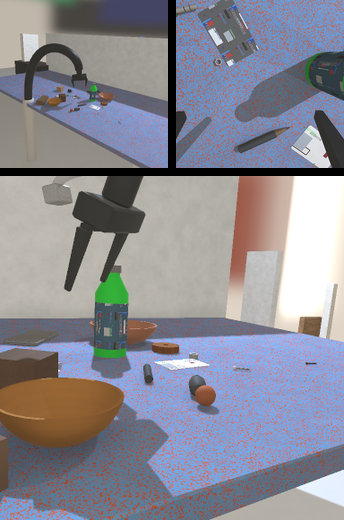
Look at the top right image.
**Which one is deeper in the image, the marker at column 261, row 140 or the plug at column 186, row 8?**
marker

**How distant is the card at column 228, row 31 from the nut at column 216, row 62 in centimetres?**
5.0

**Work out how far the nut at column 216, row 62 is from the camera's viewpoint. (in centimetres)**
23.0

